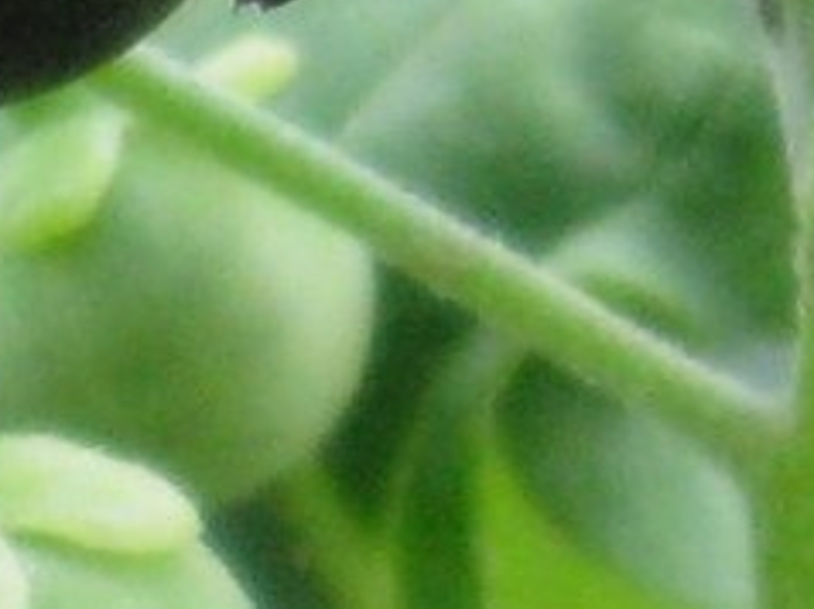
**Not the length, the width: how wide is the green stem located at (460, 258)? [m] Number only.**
0.001

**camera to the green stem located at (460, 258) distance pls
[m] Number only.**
0.102

